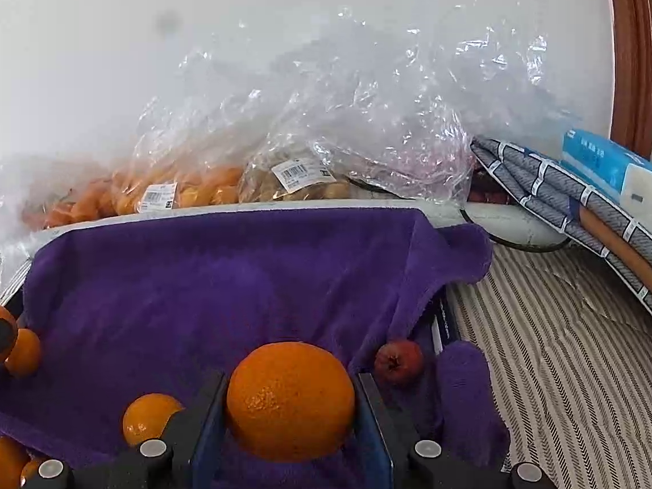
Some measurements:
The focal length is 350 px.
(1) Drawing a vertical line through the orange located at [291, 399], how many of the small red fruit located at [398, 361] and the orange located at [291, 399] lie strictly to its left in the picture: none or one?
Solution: none
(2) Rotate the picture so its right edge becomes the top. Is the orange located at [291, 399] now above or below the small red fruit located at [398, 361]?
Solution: below
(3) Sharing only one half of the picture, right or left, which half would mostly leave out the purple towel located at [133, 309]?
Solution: right
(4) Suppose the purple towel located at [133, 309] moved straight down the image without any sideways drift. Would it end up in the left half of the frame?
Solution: yes
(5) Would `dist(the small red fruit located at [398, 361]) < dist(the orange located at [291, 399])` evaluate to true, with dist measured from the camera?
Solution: no
